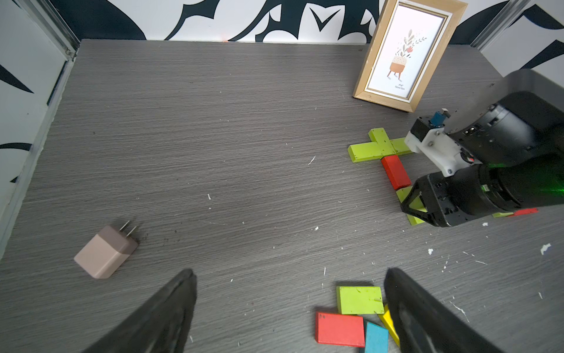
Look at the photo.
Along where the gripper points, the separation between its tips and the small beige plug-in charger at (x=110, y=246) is 4.5 inches.
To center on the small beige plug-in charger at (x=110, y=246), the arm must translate left.
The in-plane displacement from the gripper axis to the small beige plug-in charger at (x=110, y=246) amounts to 8.6 inches left and 4.0 inches down.
